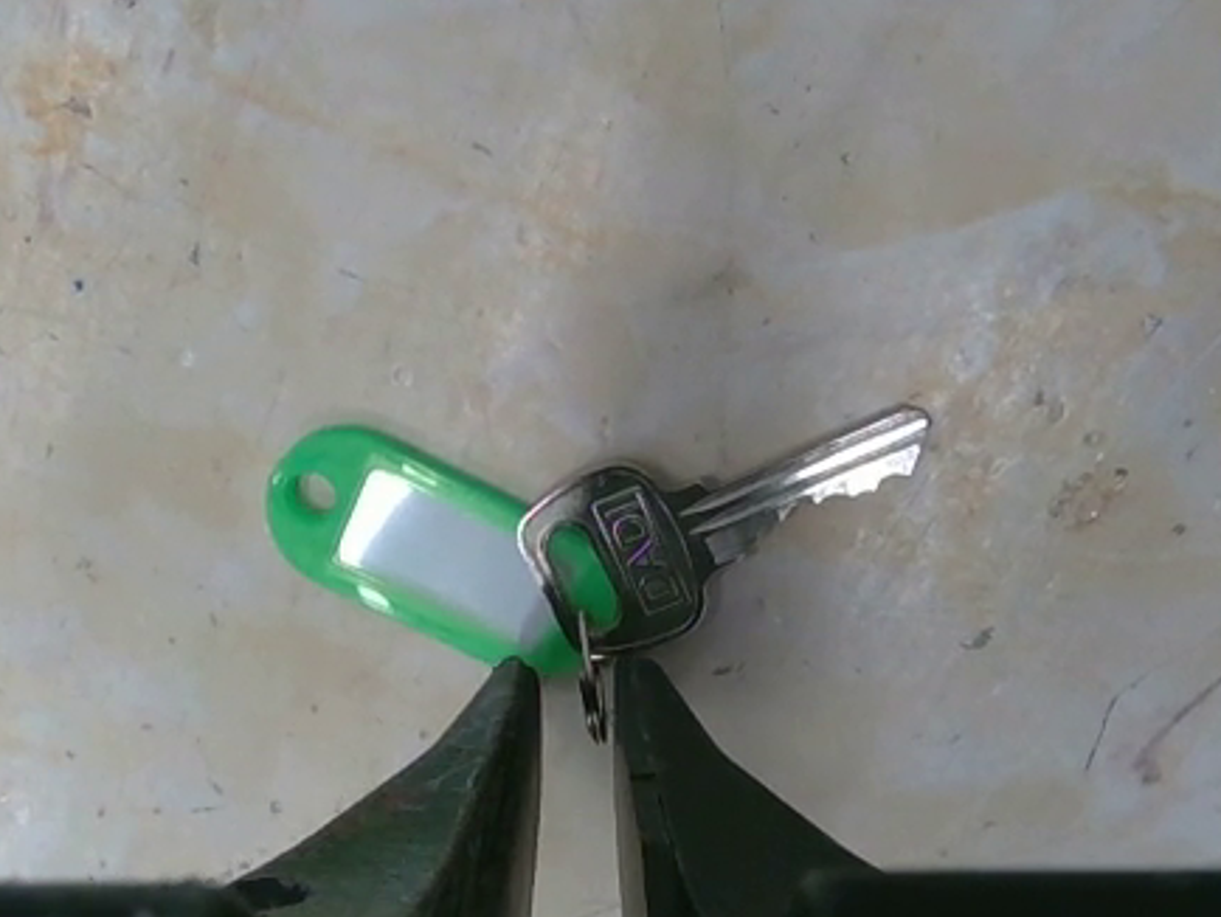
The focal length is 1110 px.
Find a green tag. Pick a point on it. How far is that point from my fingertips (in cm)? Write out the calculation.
Where the fingertips would meet: pixel (582, 679), depth ≈ 14.9 cm
Green tag: pixel (381, 521), depth ≈ 14.7 cm
Ahead = object depth - fingertip depth = 14.7 - 14.9 = -0.2 cm
Right of the fingertips ≈ -2.7 cm
Down from the fingertips ≈ -2.1 cm
Total distance = √(ahead² + right² + down²) = √((-0.2)² + (-2.7)² + (-2.1)²) = 3.4 cm
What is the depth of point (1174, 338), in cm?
12.9
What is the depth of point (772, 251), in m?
0.130
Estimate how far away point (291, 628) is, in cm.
15.4
